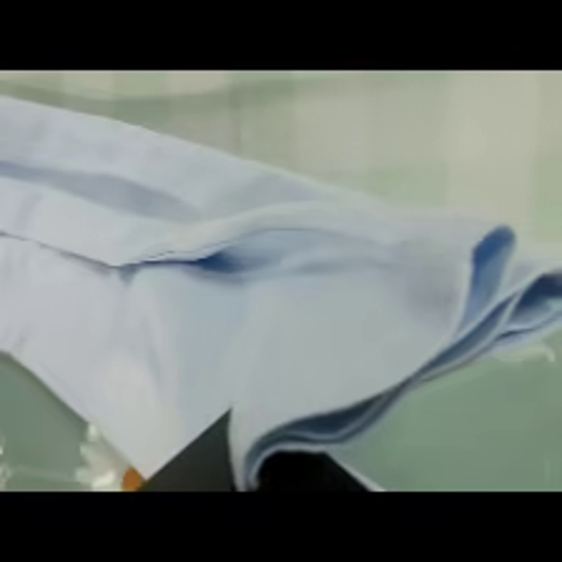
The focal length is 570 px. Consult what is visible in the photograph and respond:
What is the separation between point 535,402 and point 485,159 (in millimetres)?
125

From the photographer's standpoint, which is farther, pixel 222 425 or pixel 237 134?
pixel 237 134

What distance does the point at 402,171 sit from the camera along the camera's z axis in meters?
0.301

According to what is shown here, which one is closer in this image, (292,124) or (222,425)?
(222,425)

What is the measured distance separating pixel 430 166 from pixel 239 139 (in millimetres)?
110

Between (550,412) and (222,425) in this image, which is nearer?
(222,425)

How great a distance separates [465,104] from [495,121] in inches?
0.67

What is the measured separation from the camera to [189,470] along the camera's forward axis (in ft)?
0.459

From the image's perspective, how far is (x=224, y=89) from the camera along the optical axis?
13.24 inches

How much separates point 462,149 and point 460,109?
0.019 meters

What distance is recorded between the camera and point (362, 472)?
1.076ft

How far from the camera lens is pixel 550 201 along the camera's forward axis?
276 mm

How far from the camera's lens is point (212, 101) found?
13.42 inches

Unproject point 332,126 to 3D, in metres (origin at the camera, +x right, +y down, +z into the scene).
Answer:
(0.048, -0.101, 0.312)

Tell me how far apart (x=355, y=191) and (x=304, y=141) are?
0.041 m

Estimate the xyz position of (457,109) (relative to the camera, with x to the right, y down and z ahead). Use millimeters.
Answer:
(106, -101, 285)

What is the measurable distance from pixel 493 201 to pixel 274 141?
0.400 feet

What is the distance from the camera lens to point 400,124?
0.976 ft

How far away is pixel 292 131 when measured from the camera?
0.323 meters

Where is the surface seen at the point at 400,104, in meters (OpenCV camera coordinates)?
(0.080, -0.107, 0.296)

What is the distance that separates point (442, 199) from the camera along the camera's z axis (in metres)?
0.295
